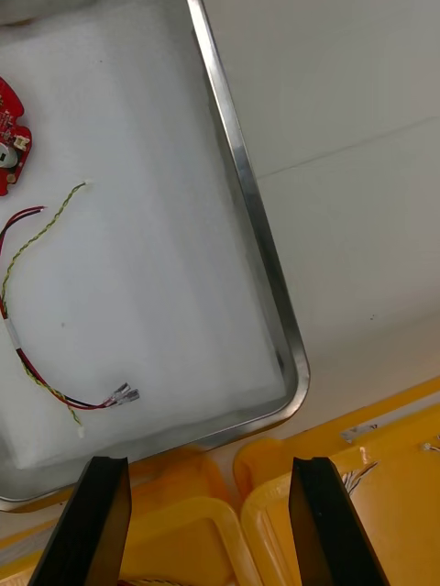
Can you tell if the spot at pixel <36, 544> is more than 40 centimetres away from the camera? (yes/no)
no
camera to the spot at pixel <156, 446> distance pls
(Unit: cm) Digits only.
26.8
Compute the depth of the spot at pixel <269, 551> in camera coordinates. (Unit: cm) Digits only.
24.3
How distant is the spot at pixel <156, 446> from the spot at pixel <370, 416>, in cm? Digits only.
17.3
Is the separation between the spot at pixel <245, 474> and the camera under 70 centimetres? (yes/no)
yes
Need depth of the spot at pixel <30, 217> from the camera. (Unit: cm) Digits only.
25.8
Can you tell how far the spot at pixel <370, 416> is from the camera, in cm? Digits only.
29.6
